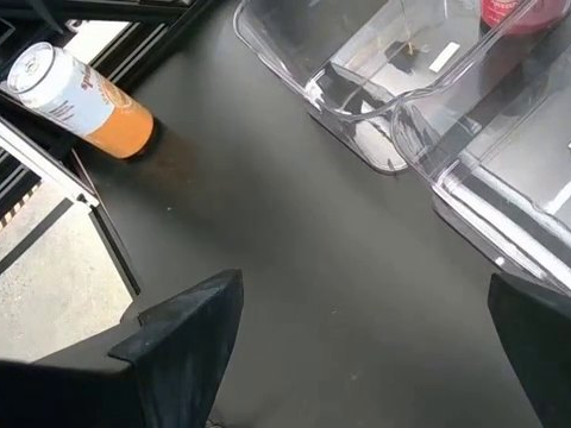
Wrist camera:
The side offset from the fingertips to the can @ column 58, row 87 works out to 25.7 centimeters to the left.
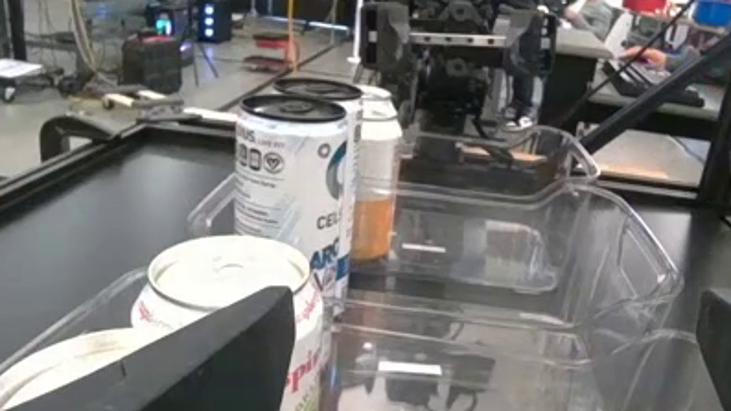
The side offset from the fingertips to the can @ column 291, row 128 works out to 8.9 centimeters to the left.
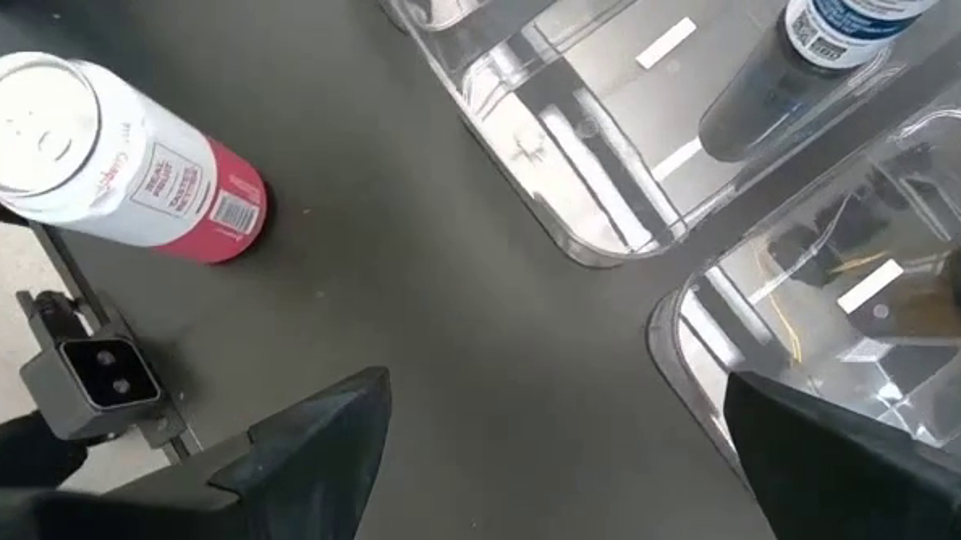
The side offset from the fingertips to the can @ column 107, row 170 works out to 16.5 centimeters to the left.
